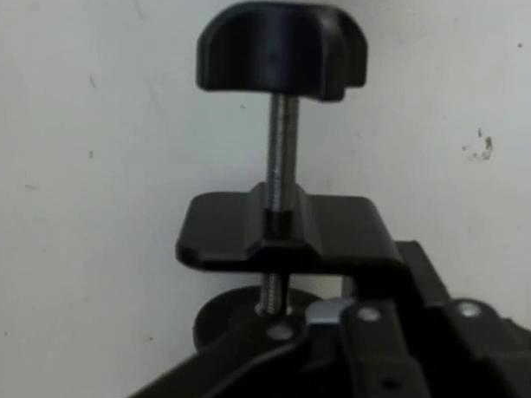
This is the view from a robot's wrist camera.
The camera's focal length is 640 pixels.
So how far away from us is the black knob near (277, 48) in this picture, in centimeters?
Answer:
13.2 cm
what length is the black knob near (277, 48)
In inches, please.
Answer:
1.5 in
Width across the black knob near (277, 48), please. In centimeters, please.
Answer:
1.8 cm
